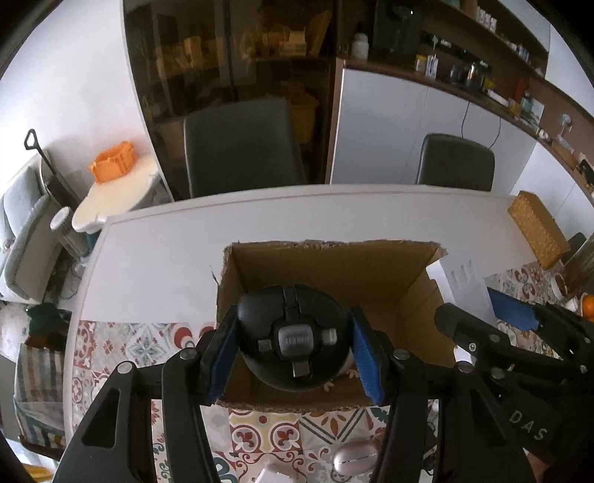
distance from camera to the spot at pixel <201, 255> - 39.6 cm
the spot at pixel <426, 365> depth (from camera) - 6.4 cm
measured depth of the spot at pixel <440, 130> - 81.0 cm
the spot at pixel <334, 354> camera distance - 9.2 cm
line length the spot at pixel <334, 354> to the spot at pixel <437, 97> - 111.2 cm
estimated depth of the spot at pixel <298, 95> - 86.1 cm
the spot at pixel <437, 97> distance from viewpoint - 67.9 cm
depth at the spot at pixel <412, 337> - 27.5 cm
